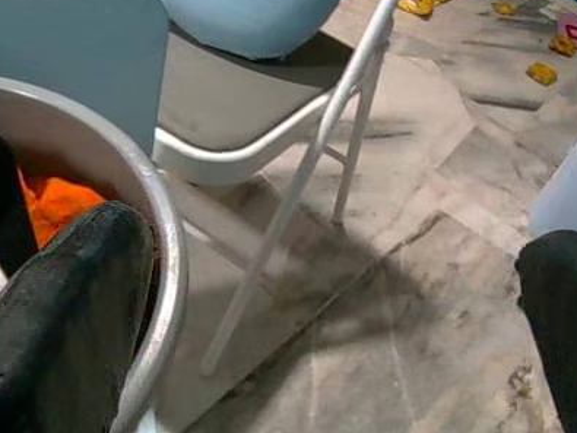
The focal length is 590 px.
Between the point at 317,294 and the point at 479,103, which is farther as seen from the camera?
the point at 479,103

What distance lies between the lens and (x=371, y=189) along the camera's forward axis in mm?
1224

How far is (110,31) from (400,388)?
2.358 feet

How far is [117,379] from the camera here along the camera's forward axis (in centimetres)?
8.6

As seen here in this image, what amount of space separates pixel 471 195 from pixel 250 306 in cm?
56.2

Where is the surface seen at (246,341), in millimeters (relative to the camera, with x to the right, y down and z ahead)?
(-69, 204, 958)

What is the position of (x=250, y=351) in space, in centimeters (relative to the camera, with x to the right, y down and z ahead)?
(-6.1, 21.9, 94.8)

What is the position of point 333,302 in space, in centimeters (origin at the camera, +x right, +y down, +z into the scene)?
(7.9, 15.1, 103.0)

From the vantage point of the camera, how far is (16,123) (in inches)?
16.31

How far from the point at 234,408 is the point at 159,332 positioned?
24.85 inches

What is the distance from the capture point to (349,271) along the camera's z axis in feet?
3.53

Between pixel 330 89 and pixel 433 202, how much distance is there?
513 millimetres

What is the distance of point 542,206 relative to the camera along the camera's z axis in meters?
0.26

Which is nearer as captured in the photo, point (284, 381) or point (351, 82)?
point (351, 82)

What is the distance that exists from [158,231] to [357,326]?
70.2 cm

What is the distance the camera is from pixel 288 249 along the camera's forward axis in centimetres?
108.7

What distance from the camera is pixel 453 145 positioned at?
4.476 ft

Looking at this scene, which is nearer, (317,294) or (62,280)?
(62,280)

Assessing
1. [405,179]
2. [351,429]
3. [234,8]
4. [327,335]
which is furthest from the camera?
[405,179]

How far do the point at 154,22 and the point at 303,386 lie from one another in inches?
25.07

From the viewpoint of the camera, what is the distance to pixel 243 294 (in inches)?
34.18

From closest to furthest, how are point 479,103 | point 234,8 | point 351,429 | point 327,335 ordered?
1. point 234,8
2. point 351,429
3. point 327,335
4. point 479,103

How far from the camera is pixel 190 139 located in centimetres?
67.3
